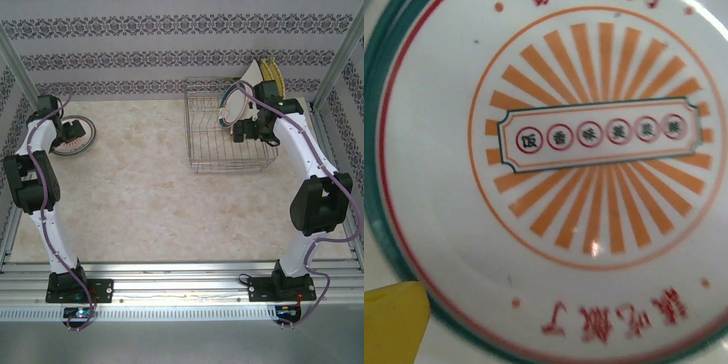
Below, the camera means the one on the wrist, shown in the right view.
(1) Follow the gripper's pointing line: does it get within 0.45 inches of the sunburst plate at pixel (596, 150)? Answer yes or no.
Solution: no
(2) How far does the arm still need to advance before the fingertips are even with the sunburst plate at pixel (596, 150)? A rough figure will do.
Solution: Looks like 6 centimeters.
